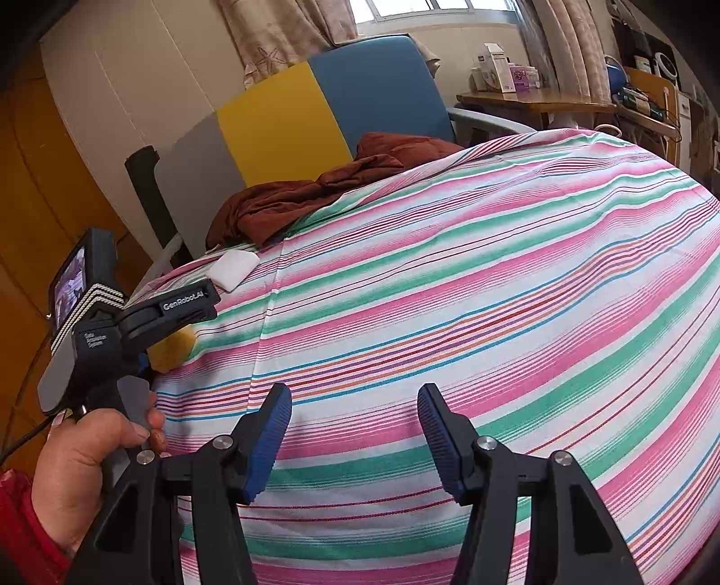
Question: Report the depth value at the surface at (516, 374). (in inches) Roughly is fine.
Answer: approx. 5 inches

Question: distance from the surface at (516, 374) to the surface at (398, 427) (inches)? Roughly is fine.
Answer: approx. 3 inches

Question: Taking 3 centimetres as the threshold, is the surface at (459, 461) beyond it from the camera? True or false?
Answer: true

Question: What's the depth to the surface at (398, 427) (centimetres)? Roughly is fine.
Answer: approx. 14 centimetres

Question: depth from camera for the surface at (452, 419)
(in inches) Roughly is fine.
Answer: approx. 4 inches

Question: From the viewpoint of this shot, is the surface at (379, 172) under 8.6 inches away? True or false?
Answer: false

